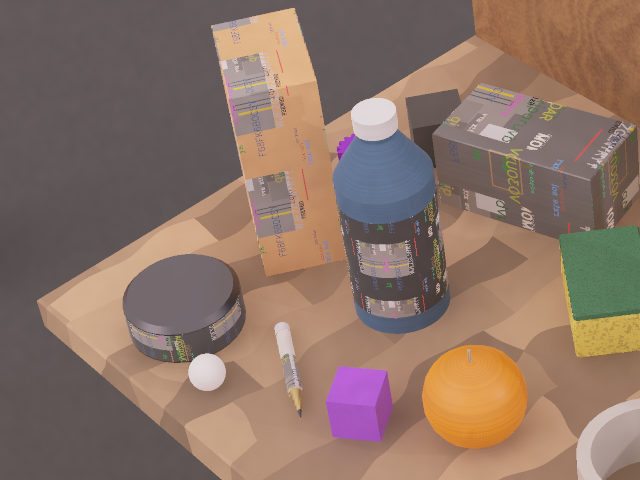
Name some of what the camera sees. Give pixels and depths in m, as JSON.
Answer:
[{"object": "ball", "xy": [207, 372], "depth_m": 1.332}, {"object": "block", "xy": [359, 403], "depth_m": 1.271}]

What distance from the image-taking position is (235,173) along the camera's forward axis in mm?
2752

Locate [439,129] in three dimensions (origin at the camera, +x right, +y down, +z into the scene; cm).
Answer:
(8.8, -8.1, 143.0)

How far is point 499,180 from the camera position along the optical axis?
141.5cm

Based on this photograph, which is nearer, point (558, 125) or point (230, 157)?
point (558, 125)

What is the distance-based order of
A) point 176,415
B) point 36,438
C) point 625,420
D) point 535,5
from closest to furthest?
1. point 625,420
2. point 176,415
3. point 535,5
4. point 36,438

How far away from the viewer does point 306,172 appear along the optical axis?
4.523 feet

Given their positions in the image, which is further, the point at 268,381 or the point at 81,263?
the point at 81,263

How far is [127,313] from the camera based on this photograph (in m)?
1.374

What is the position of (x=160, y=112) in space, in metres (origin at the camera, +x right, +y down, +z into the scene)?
(-0.237, -0.189, 2.892)

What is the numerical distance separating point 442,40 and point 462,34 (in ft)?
0.106

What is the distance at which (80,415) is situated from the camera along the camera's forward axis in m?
2.420

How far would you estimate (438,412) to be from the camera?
124.3 cm

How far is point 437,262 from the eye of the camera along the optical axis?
4.412 ft

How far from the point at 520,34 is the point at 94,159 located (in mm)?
1344

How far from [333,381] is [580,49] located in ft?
1.261

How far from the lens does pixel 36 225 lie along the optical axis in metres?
2.726

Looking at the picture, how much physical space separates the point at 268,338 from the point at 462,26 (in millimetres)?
1638
